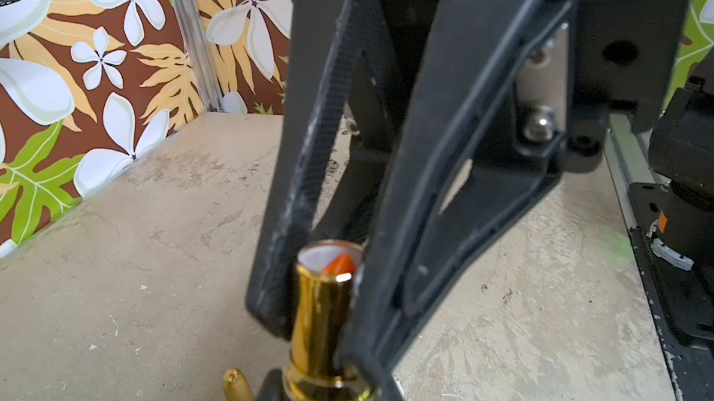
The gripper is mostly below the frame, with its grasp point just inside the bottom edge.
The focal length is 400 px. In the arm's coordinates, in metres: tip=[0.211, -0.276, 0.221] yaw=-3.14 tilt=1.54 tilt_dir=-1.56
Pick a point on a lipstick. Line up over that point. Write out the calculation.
Lipstick: at (324, 310)
Going straight down, the gripper lands at: (332, 393)
Offset right in the picture ≈ 0.004 m
Offset up in the picture ≈ -0.008 m (measured parallel to the ground, though from here the point appears above the landing spot)
Picture right, in the arm's axes = (cos(yaw), sin(yaw)) = (cos(-3.14), sin(-3.14)) = (-1.000, -0.002)
Picture up, in the arm's axes = (-sin(yaw), cos(yaw)) = (0.002, -1.000)
Move = offset right × picture right + offset up × picture up = 0.004 × (-1.000, -0.002) + (-0.008) × (0.002, -1.000) = (-0.004, 0.008) m
New position = tip + move = (0.211, -0.276) + (-0.004, 0.008) = (0.207, -0.268) m
Length of the move = √((-0.004)² + 0.008²) = 0.009 m
Lined up before moving (within 0.02 m)? 0.009 < 0.02, so yes
